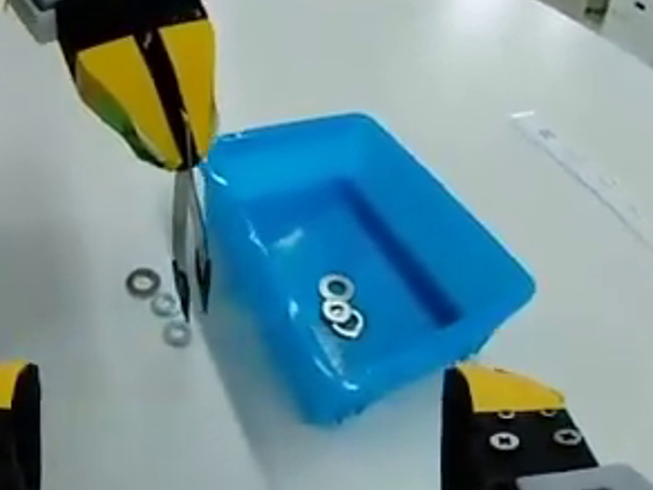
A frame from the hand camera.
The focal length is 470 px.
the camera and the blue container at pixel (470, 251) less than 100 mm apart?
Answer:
No.
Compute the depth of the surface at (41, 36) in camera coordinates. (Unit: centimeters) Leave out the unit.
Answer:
12.6
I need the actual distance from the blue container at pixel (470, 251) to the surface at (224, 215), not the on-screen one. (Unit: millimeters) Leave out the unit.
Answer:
134
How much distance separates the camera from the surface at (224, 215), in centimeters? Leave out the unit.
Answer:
24.2
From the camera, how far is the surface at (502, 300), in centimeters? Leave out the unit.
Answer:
21.7
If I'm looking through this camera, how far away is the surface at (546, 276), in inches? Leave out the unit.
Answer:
11.9
